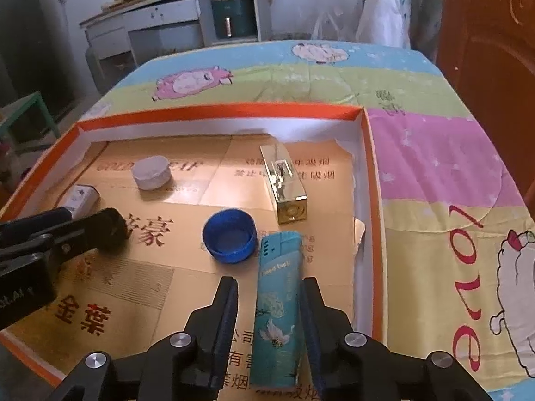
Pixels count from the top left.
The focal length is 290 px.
Please tell me whether the gold box seen at [284, 183] or the teal lighter seen at [278, 306] is farther from the camera.
The gold box.

I'm about to grab the blue cap seen at [229, 235]. How wide is it?
About 30 millimetres, judging by the image.

What's the grasp width for the gold box seen at [284, 183]?
Just about 19 millimetres.

